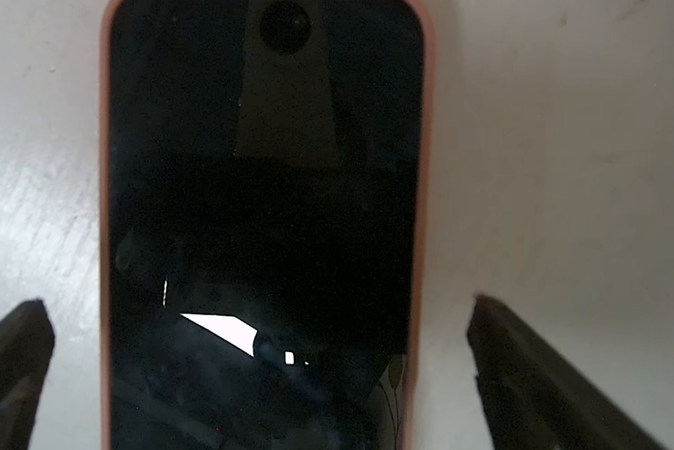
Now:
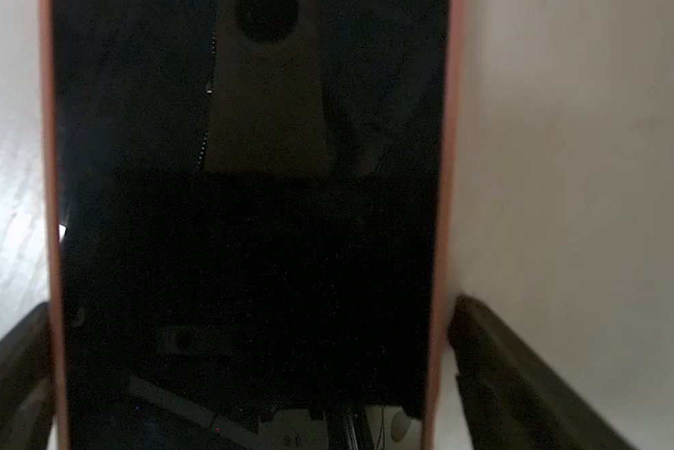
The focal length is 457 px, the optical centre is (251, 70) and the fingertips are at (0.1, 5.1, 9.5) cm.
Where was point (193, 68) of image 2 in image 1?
[225, 87]
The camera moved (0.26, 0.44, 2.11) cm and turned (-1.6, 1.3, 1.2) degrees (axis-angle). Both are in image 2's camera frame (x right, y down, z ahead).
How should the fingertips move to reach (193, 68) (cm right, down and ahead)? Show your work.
Match in image 1: (225, 87)
Lens distortion: small
Without the rotation = (225, 87) rotated by (1.6, -1.3, -1.2) degrees = (215, 75)
Parallax in x = 215 - 193 = 22 px
Pixels from centre = 215 - 251 = -36 px
Depth = (focal length × move right - pixels from centre × move ahead) / parallax = (457 × 0.26 - (-36) × 2.11) / 22 = (118.82 - (-75.96)) / 22 = 194.78 / 22 = 8.9 cm
Right of the camera = (x - centre x) × depth / focal length = (193 - 251) × 8.9 / 457 = -1.1 cm
Down from the camera = (y - centre y) × depth / focal length = (68 - 70) × 8.9 / 457 = 0.0 cm
From the fingertips = (right, down, depth) - fingertips = (-1.1, 0.0, 8.9) - (0.1, 5.1, 9.5) = (-1.2, -5.1, -0.6) cm
Between the fingers? no
